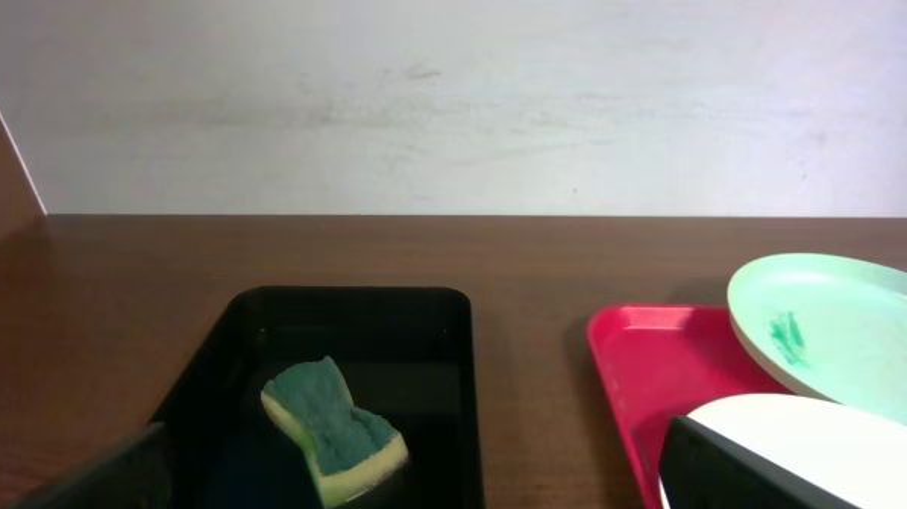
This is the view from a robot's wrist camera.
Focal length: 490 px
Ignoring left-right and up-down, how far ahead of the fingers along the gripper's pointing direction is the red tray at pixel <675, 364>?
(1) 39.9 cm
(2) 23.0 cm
(2)
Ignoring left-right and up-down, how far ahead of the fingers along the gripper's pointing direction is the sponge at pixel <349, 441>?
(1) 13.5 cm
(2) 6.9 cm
(1)
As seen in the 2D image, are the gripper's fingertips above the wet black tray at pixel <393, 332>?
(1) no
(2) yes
(1)
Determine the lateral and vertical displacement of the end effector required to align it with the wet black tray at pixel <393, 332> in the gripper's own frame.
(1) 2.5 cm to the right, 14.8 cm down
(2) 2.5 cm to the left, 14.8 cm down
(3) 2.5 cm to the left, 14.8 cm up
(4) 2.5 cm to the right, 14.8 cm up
(2)
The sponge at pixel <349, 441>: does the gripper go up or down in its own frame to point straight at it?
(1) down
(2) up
(1)
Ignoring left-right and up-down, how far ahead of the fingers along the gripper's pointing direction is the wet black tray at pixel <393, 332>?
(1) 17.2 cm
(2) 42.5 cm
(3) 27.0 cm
(3)
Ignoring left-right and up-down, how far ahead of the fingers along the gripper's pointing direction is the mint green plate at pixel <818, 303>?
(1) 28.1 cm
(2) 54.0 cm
(1)
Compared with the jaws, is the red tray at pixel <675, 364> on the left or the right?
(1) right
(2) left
(1)
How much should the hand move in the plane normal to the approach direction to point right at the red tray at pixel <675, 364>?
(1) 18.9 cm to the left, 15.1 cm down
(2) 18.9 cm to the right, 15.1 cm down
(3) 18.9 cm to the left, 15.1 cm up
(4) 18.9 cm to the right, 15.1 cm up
(2)
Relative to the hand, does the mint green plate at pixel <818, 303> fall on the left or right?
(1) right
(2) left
(1)
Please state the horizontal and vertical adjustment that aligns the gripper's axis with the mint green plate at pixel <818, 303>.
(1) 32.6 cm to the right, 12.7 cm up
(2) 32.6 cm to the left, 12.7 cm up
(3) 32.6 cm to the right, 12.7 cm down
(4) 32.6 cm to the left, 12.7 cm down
(3)
